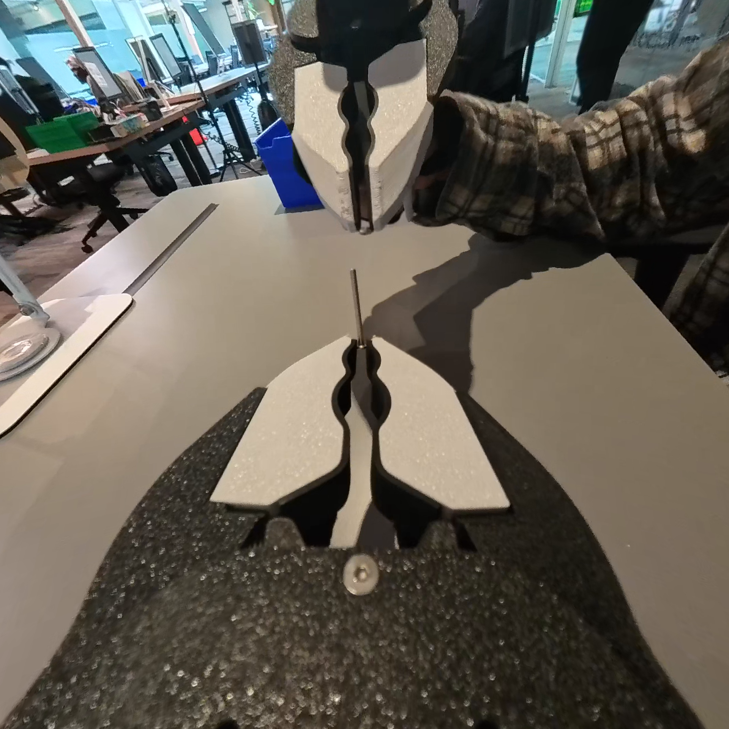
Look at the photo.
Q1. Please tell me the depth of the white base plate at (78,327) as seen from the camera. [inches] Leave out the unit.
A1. 14.8

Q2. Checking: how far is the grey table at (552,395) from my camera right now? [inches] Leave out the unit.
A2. 8.6

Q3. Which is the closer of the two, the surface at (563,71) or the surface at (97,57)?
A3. surface at (97,57)

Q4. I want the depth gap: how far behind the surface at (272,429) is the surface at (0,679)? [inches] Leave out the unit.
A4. 3.1

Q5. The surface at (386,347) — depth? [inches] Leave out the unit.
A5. 4.6

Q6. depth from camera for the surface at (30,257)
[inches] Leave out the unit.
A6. 108.1

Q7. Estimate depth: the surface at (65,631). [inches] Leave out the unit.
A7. 6.7

